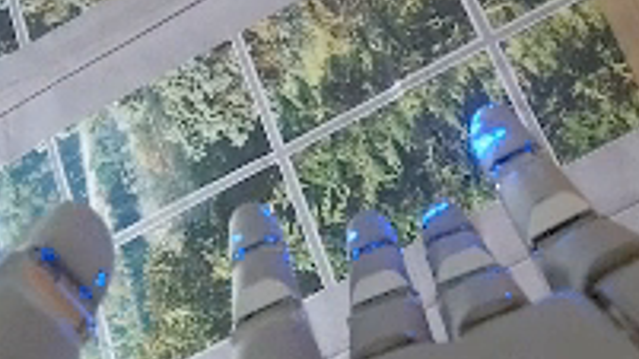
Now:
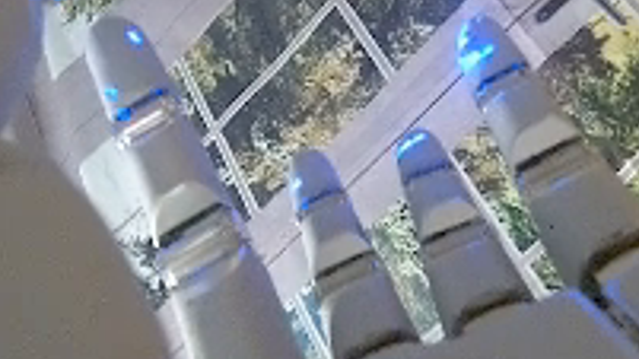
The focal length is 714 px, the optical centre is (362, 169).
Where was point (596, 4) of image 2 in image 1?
out of view
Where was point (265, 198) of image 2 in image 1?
[38, 31]
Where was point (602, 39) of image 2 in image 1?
out of view
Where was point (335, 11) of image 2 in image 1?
out of view
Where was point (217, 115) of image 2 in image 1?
out of view
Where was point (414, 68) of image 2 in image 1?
out of view
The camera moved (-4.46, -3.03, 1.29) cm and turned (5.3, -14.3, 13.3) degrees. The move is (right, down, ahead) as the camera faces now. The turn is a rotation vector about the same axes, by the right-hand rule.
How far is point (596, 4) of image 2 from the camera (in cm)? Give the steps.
Match in image 1: out of view, so can't triangulate
Estimated depth ~ 61.0 cm
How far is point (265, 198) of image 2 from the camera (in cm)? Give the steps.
Match in image 1: (38, 31)
Lens distortion: small, but non-square pixels can throw off triangulation
Estimated depth ~ 74.9 cm
